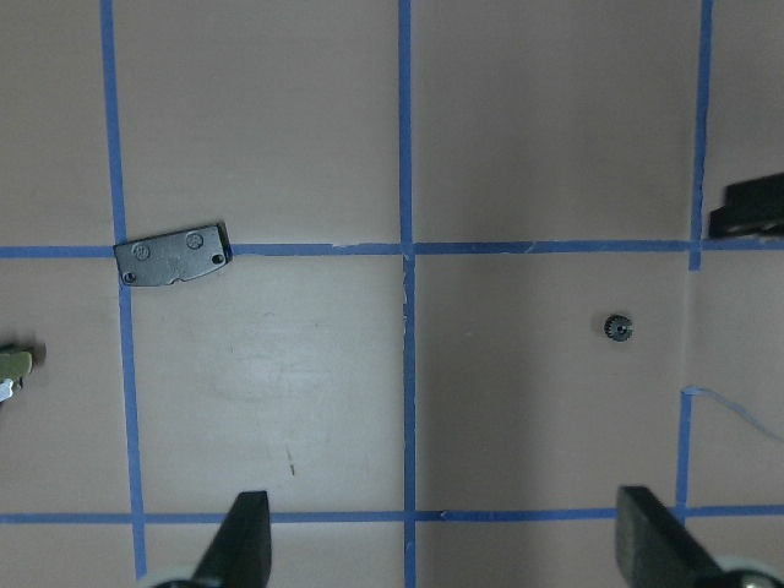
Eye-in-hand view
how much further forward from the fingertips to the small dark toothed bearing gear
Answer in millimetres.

approximately 327 mm

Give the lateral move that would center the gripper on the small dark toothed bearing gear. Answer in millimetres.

right: 176 mm

